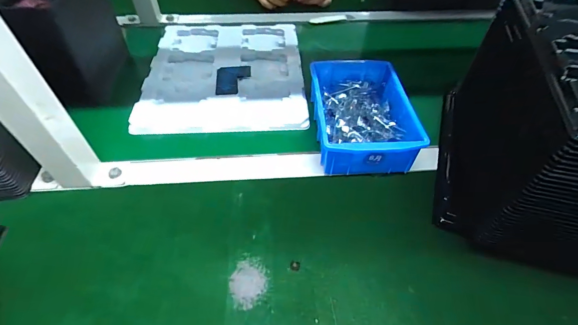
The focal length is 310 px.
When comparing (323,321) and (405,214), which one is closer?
(323,321)

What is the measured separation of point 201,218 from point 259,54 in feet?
1.230

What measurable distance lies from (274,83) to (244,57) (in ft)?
0.360

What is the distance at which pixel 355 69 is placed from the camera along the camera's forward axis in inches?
20.74

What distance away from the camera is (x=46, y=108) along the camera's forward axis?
1.107 ft

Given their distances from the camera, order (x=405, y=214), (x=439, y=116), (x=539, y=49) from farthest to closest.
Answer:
(x=439, y=116), (x=405, y=214), (x=539, y=49)

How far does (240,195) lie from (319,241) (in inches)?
4.63

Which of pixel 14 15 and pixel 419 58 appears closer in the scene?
pixel 14 15

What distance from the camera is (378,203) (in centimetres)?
40.9

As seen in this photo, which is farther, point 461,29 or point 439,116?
point 461,29

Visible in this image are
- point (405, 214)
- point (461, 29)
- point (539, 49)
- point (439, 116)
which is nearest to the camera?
point (539, 49)

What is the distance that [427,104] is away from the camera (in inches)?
22.02

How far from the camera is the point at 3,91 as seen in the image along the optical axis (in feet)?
0.980

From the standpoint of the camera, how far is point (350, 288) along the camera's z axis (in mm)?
338

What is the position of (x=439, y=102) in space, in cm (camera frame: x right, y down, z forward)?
(26.4, -10.5, 54.9)

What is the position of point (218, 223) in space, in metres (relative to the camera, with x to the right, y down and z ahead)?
(-0.087, 0.075, 0.386)

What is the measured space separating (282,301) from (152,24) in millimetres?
688

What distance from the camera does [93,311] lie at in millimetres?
316

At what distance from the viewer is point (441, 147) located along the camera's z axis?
1.539 feet

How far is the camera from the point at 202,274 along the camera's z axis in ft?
1.126

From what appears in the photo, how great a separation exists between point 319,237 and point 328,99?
0.749 ft

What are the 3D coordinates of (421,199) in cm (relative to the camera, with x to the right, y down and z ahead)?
(17.0, 4.8, 40.6)

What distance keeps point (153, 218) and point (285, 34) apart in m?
0.477
